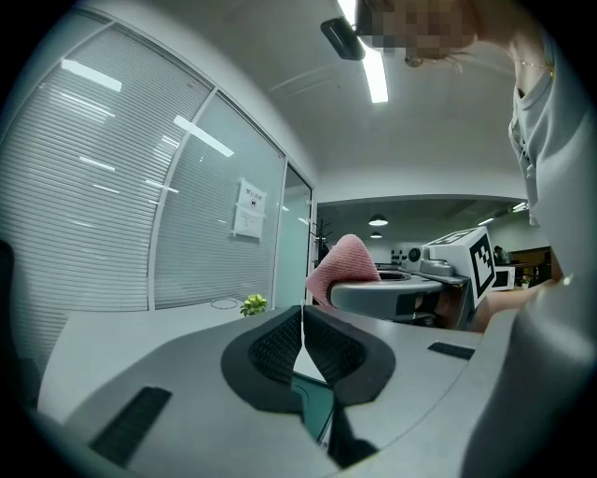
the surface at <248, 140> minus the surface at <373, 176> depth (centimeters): -105.6
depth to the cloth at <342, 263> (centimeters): 12.3
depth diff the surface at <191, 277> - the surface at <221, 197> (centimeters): -18.7
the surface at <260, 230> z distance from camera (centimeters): 127.3
